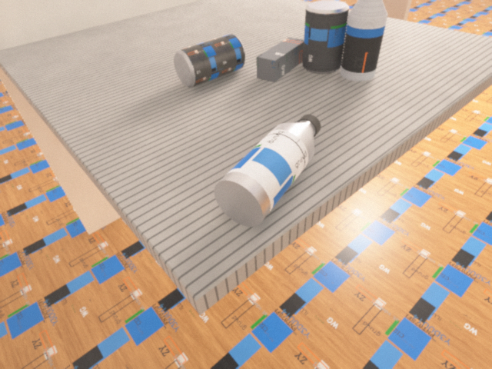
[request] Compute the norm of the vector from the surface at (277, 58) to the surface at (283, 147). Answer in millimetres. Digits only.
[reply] 296
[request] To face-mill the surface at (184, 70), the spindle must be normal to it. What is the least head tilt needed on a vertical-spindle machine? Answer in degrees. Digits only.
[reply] 90
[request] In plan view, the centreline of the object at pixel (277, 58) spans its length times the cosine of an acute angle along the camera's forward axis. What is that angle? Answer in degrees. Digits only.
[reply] 37
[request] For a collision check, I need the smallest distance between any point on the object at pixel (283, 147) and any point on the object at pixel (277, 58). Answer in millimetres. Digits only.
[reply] 191
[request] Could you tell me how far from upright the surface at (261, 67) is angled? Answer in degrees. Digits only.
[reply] 0
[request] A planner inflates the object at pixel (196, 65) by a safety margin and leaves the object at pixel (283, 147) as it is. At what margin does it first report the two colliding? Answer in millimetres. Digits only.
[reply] 231
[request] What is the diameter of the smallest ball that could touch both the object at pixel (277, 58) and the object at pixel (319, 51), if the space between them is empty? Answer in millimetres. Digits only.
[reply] 7
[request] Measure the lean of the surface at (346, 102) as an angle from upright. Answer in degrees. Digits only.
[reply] 90
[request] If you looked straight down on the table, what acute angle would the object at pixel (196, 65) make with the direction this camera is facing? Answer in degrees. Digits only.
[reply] 53
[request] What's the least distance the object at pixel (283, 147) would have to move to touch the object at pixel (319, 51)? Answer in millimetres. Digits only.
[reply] 224
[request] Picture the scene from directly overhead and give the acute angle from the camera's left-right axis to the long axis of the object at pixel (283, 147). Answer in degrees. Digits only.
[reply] 57
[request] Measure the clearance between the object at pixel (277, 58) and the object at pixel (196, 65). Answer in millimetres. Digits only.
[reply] 31
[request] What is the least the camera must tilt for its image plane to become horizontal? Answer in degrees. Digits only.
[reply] 49
